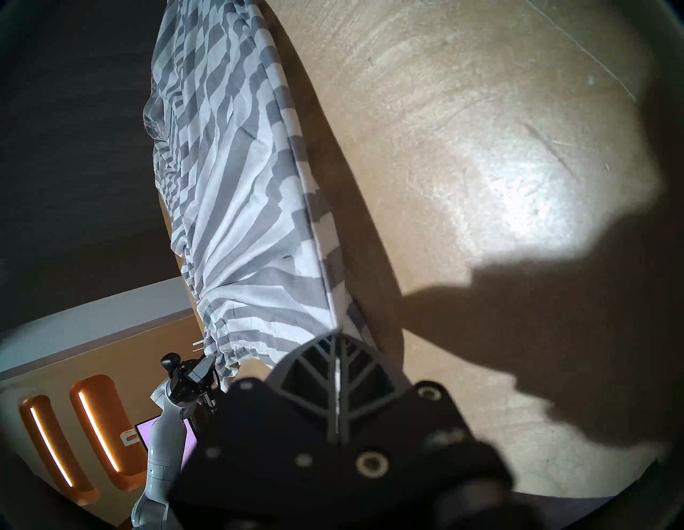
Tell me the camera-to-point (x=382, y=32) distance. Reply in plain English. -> Depth: 91 mm.
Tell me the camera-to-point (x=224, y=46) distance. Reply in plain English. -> Depth: 171 mm.
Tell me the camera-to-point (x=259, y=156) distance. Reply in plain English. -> Depth: 164 mm.
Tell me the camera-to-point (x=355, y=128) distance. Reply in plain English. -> Depth: 116 mm.
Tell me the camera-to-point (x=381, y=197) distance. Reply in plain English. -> Depth: 117 mm.
